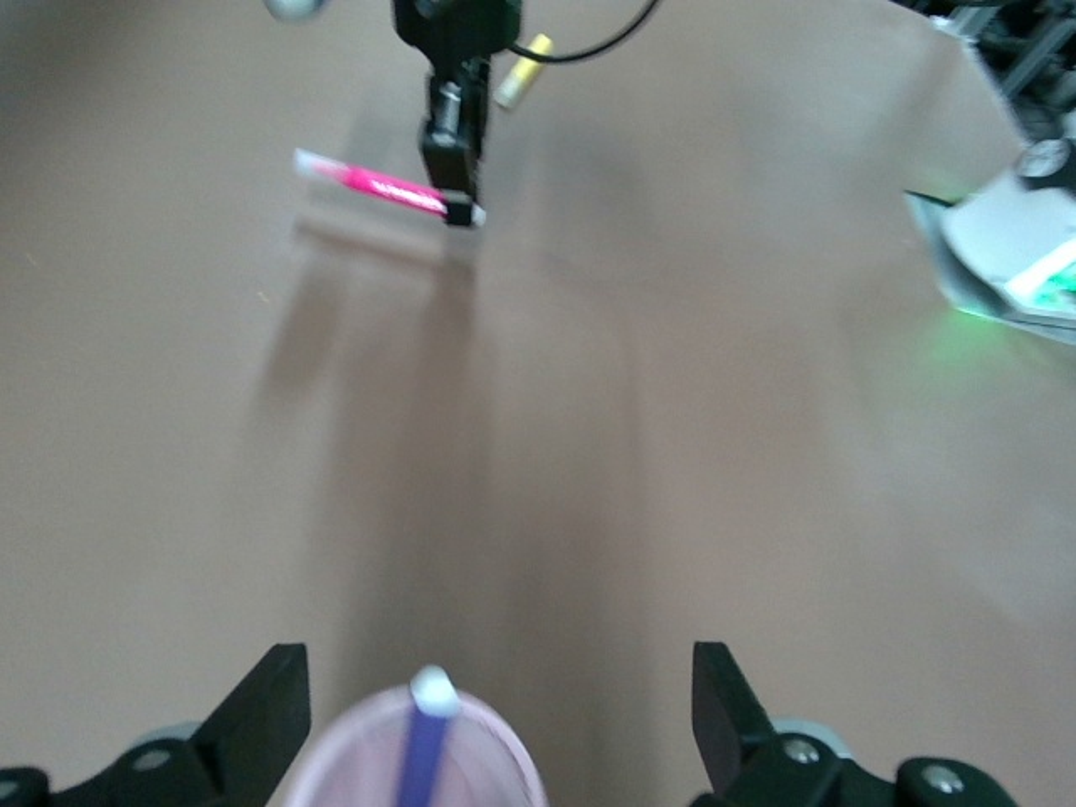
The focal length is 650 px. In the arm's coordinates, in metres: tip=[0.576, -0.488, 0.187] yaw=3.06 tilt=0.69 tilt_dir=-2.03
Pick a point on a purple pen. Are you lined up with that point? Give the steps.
Purple pen: at (434, 696)
Where the gripper would land if it went straight down: (446, 703)
Gap right in the picture: about -0.005 m
Gap up in the picture: about 0.002 m
Picture right, in the arm's axes = (cos(yaw), sin(yaw)) = (cos(3.06), sin(3.06)) = (-0.997, 0.082)
Picture up, in the arm's axes = (-sin(yaw), cos(yaw)) = (-0.082, -0.997)
Move = gap right * picture right + gap up * picture up = -0.005 * (-0.997, 0.082) + 0.002 * (-0.082, -0.997) = (0.005, -0.002) m
Target = tip + move = (0.576, -0.488) + (0.005, -0.002) = (0.581, -0.490) m
Distance to move = sqrt(0.005^2 + (-0.002)^2) = 0.005 m
Lined up (within 0.02 m)? 0.005 < 0.02, so yes
